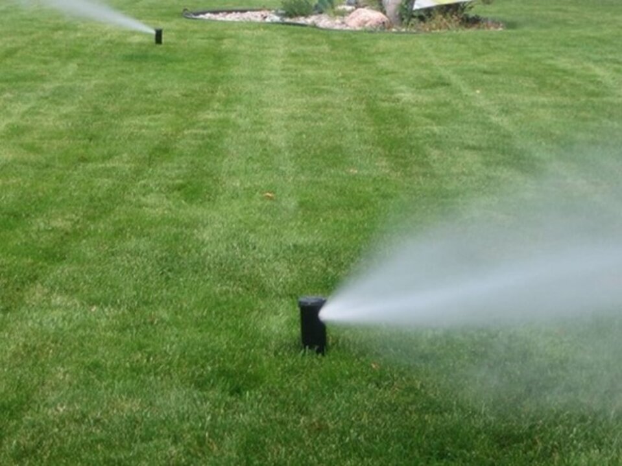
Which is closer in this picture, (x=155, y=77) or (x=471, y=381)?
(x=471, y=381)

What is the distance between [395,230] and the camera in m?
7.14

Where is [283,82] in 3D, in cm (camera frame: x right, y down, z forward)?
(-32, -177, 1297)

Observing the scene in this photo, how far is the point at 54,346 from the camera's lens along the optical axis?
5.21m

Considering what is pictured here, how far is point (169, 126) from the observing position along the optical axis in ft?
34.3

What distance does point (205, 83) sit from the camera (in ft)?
42.2

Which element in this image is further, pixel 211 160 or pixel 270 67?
pixel 270 67

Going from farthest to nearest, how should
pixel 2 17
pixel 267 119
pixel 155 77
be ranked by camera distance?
pixel 2 17 → pixel 155 77 → pixel 267 119

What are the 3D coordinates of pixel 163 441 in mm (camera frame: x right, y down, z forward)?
(-573, 810, 4285)

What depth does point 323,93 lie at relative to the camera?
12.4 metres

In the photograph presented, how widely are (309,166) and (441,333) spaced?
3742 mm

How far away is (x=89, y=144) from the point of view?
31.4 feet

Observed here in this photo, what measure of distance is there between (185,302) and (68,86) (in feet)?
23.4

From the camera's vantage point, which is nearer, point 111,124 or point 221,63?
point 111,124

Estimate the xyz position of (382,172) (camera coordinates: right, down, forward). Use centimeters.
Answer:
(57, -48, 880)

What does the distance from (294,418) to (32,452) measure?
1.04 meters

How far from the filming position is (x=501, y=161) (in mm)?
9265

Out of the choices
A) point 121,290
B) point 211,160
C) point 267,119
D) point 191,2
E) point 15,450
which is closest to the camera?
point 15,450

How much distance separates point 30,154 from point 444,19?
10.8 metres

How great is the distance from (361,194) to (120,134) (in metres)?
2.93

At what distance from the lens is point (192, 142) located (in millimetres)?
9719

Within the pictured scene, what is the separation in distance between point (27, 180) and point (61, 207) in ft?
2.73

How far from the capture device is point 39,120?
34.5 feet
